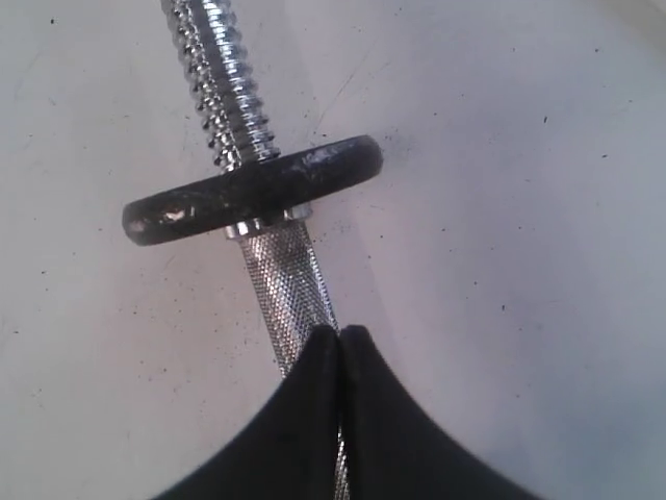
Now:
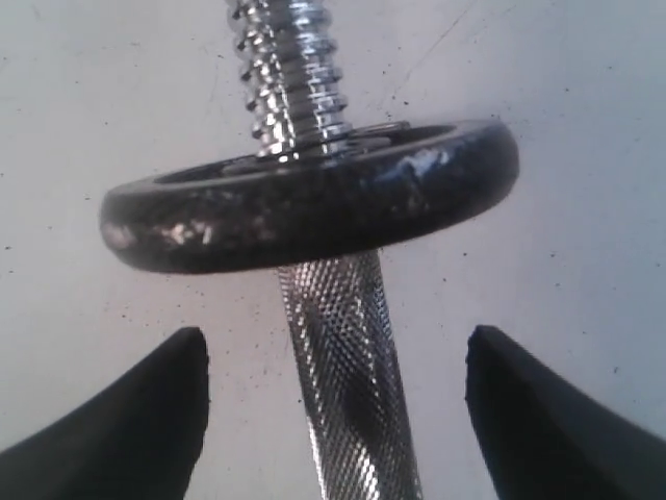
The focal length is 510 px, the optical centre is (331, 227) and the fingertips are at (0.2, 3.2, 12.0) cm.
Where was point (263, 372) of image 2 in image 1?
[244, 342]
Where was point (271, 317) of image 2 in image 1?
[245, 300]
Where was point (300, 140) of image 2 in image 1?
[244, 160]
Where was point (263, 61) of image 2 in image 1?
[216, 115]
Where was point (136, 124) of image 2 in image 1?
[131, 170]
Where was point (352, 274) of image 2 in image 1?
[288, 241]
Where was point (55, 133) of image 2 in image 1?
[72, 184]
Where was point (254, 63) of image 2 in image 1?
[210, 117]
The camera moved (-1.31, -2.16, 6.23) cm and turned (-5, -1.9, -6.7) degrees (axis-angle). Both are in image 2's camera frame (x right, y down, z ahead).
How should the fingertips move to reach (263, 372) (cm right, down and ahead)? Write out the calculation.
Match in image 1: (244, 342)
Lens distortion: small
With the camera's turn undone = (244, 342) rotated by (5, 1.9, 6.7) degrees = (252, 286)
Disparity in y = 286 - 372 = -86 px
Pixels from centre = 286 - 227 = 59 px
Depth = (focal length · move down - pixels from centre · move ahead) / disparity = (510 · (-2.16) - 59 · 6.23) / (-86) = (-1101.6 - 367.57) / (-86) = -1469.17 / (-86) = 17.1 cm
Right of the camera = (x - centre x) · depth / focal length = (263 - 331) · 17.1 / 510 = -2.3 cm
Down from the camera = (y - centre y) · depth / focal length = (372 - 227) · 17.1 / 510 = 4.9 cm
Offset = (right, down, depth) - fingertips = (-2.3, 4.9, 17.1) - (0.2, 3.2, 12.0) = (-2.5, 1.7, 5.1) cm
If I closed now, would that point be between the fingertips? no
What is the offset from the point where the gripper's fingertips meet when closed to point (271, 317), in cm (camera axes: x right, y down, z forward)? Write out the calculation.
Match in image 1: (245, 300)
Lens distortion: small
With the camera's turn undone = (245, 300) rotated by (5, 1.9, 6.7) degrees = (258, 245)
Disparity in y = 245 - 317 = -72 px
Pixels from centre = 245 - 227 = 18 px
Depth = (focal length · move down - pixels from centre · move ahead) / disparity = (510 · (-2.16) - 18 · 6.23) / (-72) = (-1101.6 - 112.14) / (-72) = -1213.74 / (-72) = 16.9 cm
Right of the camera = (x - centre x) · depth / focal length = (271 - 331) · 16.9 / 510 = -2.0 cm
Down from the camera = (y - centre y) · depth / focal length = (317 - 227) · 16.9 / 510 = 3.0 cm
Offset = (right, down, depth) - fingertips = (-2.0, 3.0, 16.9) - (0.2, 3.2, 12.0) = (-2.2, -0.2, 4.9) cm
If I closed now, would that point be between the fingertips? no
